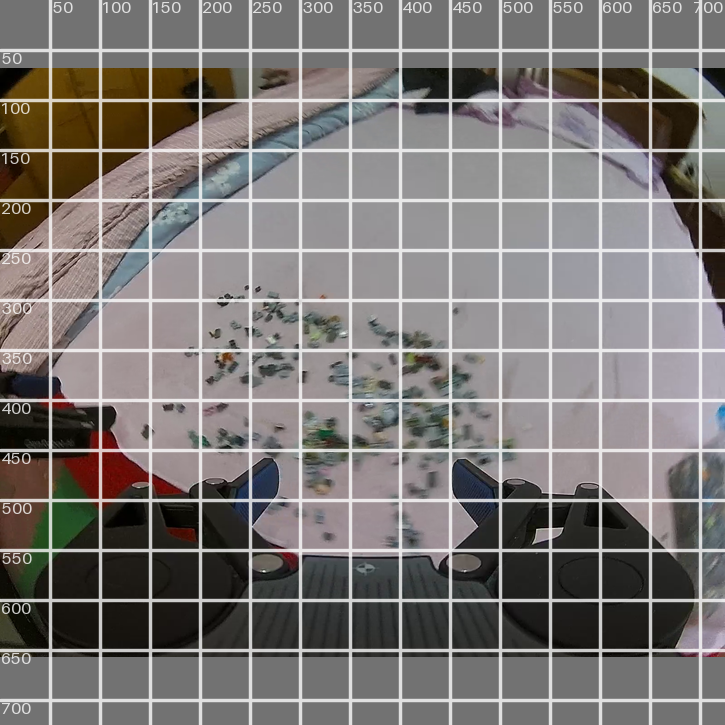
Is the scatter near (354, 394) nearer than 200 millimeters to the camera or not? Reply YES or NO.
NO.

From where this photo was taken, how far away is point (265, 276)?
509 millimeters or so.

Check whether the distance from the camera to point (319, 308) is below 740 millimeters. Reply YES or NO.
YES.

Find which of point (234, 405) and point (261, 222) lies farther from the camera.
Probably point (261, 222).

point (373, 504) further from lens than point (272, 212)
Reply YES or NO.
NO.

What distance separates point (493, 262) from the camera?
520 millimeters, roughly.

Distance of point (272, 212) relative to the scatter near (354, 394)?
I get 475 millimeters.

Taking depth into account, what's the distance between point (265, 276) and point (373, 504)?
Best guess: 383 millimeters.

